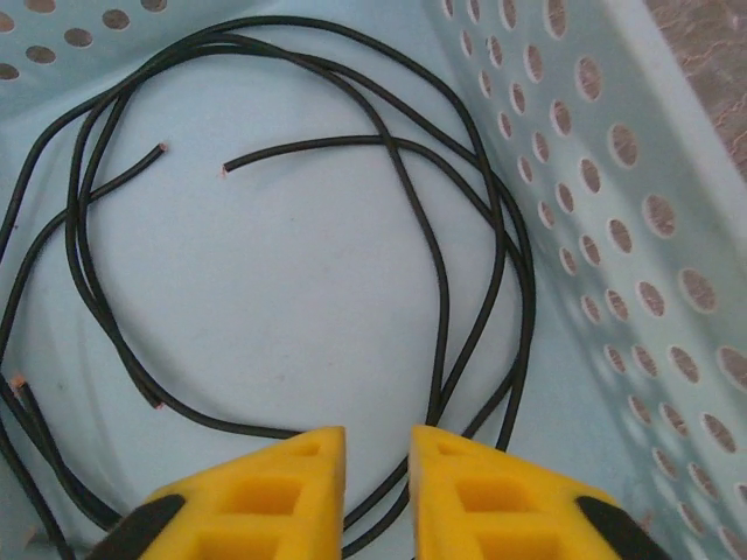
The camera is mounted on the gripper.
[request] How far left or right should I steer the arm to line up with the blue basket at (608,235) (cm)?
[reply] right 5.3
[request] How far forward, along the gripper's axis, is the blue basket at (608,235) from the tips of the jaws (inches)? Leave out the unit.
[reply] 1.2
